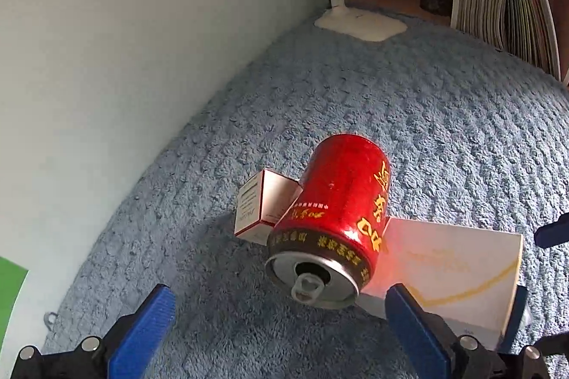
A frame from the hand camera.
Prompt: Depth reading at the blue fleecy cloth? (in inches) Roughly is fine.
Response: 11 inches

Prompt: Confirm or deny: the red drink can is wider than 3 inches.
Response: no

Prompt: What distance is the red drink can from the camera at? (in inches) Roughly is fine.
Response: 5 inches

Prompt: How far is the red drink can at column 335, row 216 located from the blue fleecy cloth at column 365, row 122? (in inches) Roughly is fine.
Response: 7 inches

